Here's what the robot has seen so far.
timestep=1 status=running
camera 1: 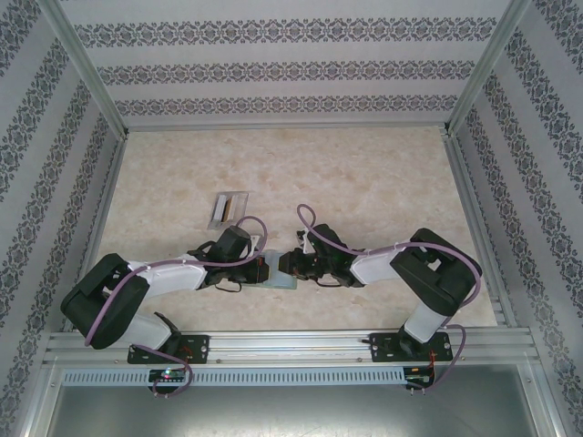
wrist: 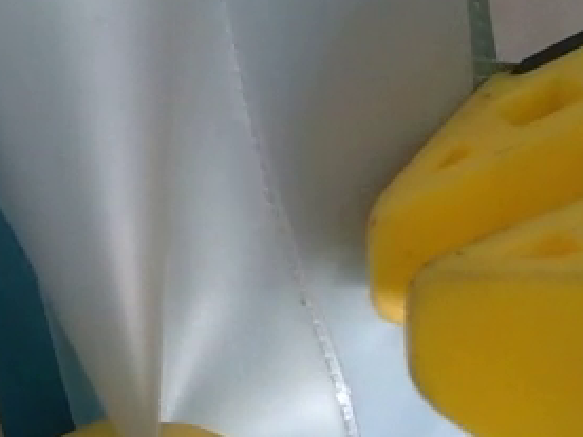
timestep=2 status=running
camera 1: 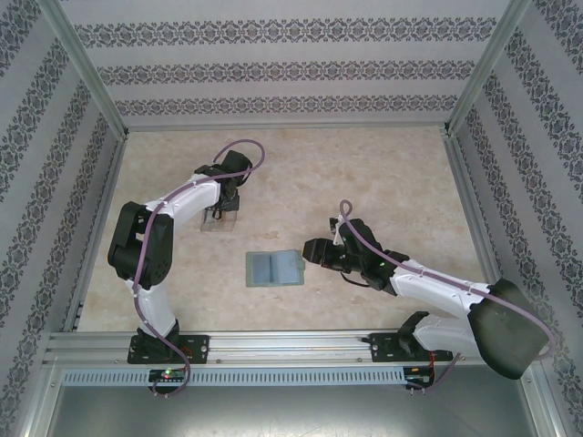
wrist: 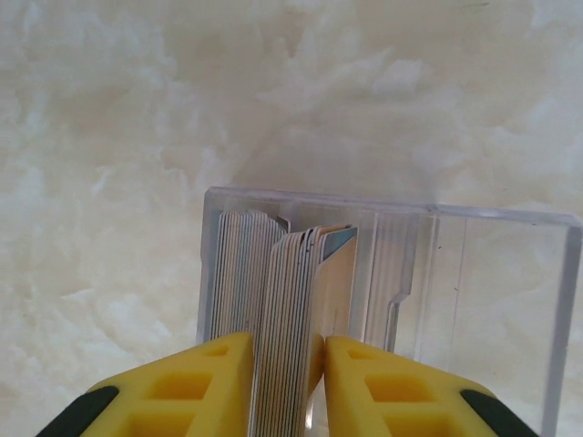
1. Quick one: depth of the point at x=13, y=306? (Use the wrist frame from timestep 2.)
8.2 in
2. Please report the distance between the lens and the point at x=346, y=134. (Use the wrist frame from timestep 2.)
6.0 in
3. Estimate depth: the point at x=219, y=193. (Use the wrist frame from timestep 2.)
6.6 in
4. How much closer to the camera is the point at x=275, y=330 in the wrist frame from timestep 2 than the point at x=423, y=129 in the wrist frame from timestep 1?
1.0 in
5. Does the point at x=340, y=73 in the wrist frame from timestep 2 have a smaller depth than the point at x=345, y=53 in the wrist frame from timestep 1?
no
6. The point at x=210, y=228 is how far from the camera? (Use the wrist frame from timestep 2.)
6.7 in
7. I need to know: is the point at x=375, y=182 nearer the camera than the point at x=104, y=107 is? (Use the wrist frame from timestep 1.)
no
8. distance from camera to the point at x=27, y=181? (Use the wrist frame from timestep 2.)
8.0 in
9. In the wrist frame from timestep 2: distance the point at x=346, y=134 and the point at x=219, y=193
2.5 in
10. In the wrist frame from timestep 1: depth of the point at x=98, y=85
2.9 in
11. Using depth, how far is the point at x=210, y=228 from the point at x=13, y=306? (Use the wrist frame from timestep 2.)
5.4 in
